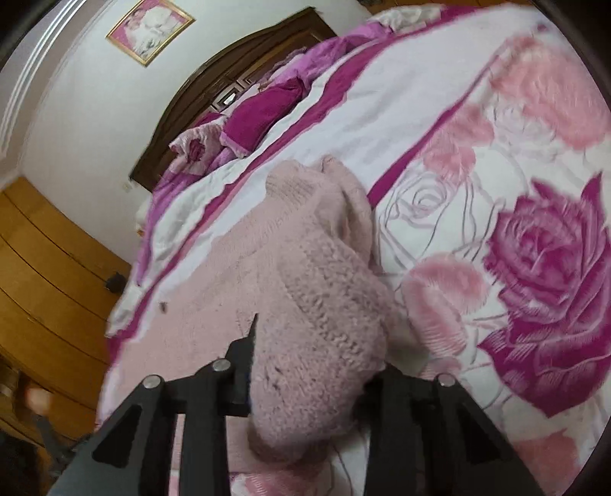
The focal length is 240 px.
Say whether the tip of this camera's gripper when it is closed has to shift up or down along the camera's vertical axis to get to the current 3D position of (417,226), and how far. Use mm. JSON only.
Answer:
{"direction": "up", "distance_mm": 53}

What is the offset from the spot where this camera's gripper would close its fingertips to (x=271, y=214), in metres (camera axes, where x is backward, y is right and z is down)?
(-0.057, -0.020, -0.074)

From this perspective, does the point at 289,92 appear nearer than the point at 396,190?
No

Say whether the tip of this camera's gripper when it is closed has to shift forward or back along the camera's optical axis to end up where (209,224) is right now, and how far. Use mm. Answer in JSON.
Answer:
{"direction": "forward", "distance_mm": 209}

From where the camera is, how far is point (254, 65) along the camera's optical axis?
1.251m

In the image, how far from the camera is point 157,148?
4.938 ft

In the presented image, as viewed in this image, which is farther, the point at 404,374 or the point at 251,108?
the point at 251,108

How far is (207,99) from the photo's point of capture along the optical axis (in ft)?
4.501

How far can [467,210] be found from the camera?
82 millimetres

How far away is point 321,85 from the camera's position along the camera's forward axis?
407mm

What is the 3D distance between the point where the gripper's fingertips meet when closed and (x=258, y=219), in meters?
0.106

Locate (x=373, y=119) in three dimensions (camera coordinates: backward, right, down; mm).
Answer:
(-171, 70, -125)

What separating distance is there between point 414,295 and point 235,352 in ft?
0.251

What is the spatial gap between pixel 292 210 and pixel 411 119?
11.6 cm

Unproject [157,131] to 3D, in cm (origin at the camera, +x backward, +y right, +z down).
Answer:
(-141.7, -109.7, -103.5)

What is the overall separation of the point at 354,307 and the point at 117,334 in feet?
3.111

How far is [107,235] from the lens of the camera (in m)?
1.873

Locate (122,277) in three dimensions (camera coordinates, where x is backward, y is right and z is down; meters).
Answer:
(-1.885, -1.738, 0.166)

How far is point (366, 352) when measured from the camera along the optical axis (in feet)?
0.210

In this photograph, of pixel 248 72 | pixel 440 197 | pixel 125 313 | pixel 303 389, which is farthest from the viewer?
pixel 248 72

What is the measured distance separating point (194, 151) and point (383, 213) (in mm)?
676

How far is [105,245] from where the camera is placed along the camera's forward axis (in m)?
1.934

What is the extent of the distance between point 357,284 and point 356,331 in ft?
0.050

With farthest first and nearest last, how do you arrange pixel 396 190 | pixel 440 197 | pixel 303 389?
pixel 396 190
pixel 440 197
pixel 303 389

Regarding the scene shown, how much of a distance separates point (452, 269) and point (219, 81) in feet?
6.294

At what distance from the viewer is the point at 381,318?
0.069 metres

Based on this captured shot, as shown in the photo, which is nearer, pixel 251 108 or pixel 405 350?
pixel 405 350
